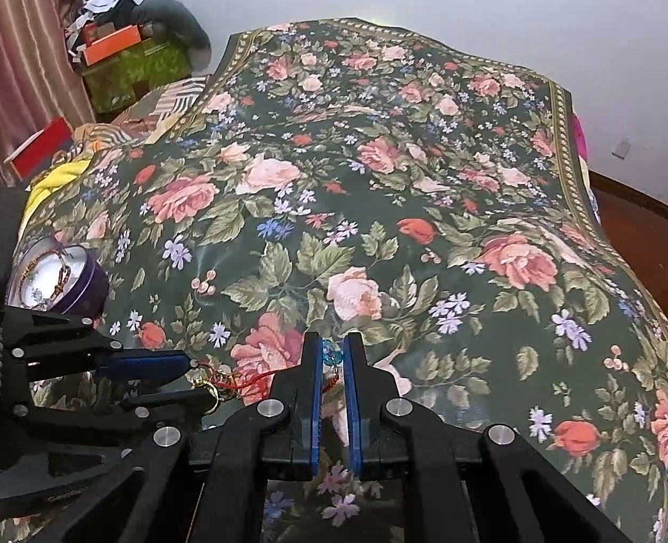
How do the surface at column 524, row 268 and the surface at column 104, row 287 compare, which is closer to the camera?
The surface at column 524, row 268.
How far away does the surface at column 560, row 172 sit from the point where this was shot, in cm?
45.5 cm.
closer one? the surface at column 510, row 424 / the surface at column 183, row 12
The surface at column 510, row 424.
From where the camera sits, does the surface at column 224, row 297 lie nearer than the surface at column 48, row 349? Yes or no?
No.
